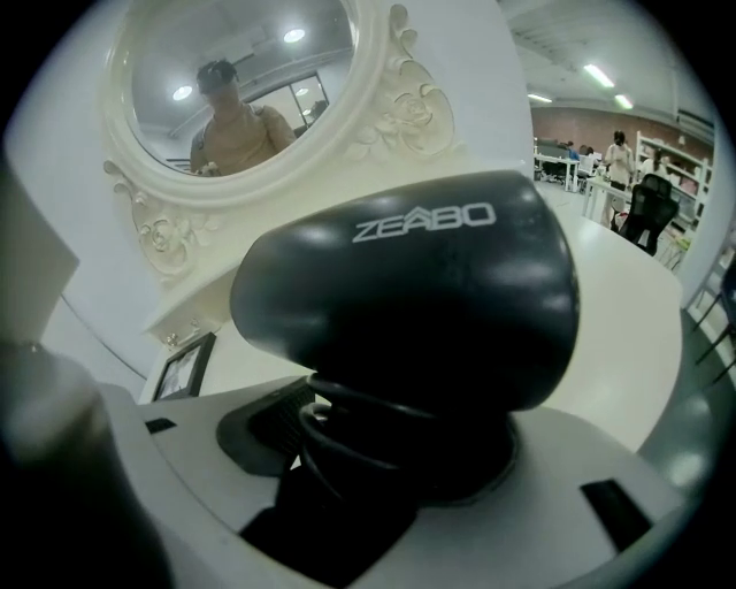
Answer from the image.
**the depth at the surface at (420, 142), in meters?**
0.236

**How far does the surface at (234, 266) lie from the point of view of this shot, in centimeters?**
19.8

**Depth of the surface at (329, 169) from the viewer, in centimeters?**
24.0

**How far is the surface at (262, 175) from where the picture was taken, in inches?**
8.6

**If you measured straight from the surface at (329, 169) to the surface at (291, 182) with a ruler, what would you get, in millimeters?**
64

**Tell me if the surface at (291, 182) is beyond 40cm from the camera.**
Nope

